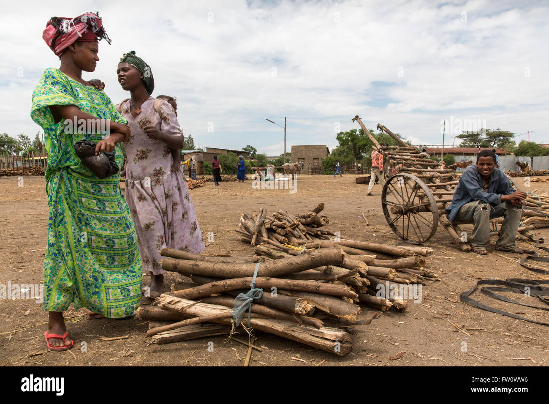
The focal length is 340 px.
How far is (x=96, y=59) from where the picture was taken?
2.37 m

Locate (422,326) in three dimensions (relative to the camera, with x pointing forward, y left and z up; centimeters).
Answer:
(259, -113, -95)

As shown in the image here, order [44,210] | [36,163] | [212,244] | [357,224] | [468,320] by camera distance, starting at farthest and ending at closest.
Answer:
[36,163], [44,210], [357,224], [212,244], [468,320]

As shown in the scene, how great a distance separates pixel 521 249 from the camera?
4.79m

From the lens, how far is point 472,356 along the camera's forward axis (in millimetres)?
2176

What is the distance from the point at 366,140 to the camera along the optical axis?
38781 mm

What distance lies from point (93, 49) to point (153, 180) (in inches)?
42.4

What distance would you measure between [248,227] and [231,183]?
1523 cm

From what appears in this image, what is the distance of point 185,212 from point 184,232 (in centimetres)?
18

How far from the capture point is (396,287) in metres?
3.09

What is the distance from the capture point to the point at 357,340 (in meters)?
2.35

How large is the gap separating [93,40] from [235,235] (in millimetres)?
4099

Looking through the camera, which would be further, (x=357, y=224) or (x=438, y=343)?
(x=357, y=224)

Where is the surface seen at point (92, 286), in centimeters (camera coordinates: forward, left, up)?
(232, 125, -58)

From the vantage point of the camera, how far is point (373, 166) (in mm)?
12086

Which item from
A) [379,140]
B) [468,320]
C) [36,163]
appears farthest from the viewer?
[379,140]

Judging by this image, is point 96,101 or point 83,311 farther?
point 83,311

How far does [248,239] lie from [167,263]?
2701mm

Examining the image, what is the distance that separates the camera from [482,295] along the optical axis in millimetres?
3234

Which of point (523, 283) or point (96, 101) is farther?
point (523, 283)

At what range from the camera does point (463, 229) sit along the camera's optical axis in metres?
6.32

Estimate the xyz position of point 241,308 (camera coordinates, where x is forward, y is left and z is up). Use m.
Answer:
(2.21, 0.21, -0.69)

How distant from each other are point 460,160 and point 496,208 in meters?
44.5
